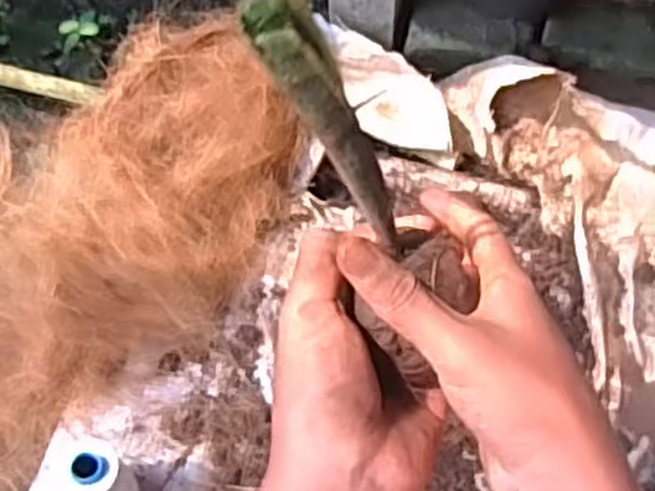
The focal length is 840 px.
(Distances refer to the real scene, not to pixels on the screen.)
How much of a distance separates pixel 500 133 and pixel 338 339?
1.963ft

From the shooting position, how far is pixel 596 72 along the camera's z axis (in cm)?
92.2

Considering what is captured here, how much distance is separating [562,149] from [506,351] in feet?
2.006

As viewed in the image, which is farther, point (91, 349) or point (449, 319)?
point (91, 349)

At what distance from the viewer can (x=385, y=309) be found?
34.6 centimetres

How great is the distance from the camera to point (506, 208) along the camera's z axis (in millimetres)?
866

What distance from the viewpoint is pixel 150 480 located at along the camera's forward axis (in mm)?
749

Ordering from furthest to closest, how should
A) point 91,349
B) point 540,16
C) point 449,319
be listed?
point 540,16 → point 91,349 → point 449,319

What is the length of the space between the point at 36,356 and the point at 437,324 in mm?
492

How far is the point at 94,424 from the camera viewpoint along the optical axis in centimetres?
76.4

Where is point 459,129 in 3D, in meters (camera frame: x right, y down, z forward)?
(0.148, -0.129, 0.929)

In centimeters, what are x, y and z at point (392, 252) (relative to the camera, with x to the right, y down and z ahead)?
(2.8, 0.3, 35.8)

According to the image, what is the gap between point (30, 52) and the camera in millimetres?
975

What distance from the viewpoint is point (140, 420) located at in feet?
2.533

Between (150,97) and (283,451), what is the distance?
49.8cm

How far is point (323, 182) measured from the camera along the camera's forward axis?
86.5cm

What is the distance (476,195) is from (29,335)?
45.2cm

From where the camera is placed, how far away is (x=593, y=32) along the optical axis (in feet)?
3.001

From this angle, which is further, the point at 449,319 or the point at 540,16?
the point at 540,16

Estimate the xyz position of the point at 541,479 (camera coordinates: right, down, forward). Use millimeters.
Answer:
(86, 93, 330)

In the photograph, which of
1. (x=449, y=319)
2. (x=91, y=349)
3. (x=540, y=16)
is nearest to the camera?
(x=449, y=319)

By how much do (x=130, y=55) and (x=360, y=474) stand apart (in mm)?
533
